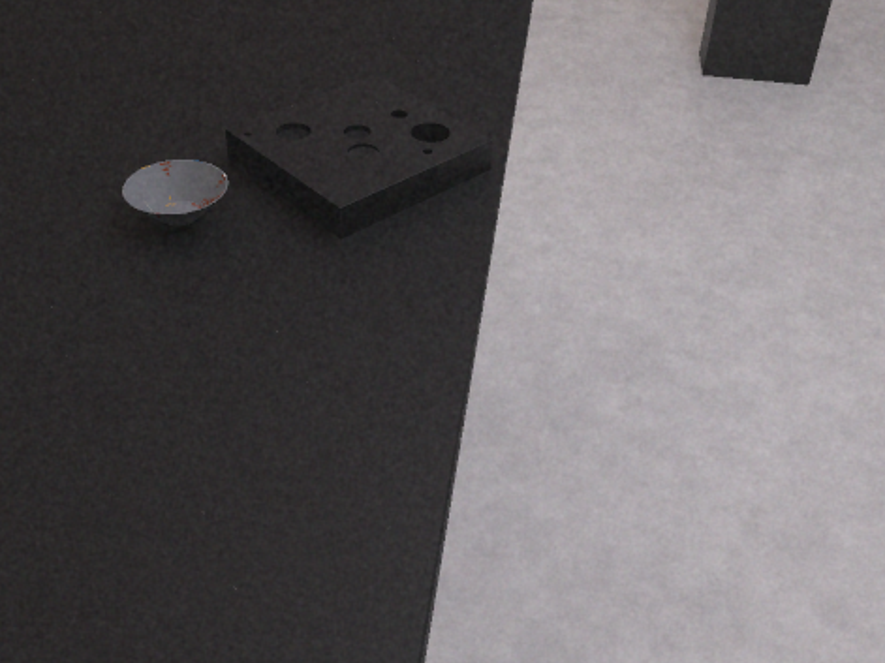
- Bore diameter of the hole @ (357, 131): 0.026 meters
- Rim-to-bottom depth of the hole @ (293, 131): 0.006 meters
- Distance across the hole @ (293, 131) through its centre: 0.033 meters
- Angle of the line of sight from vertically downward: 50 deg
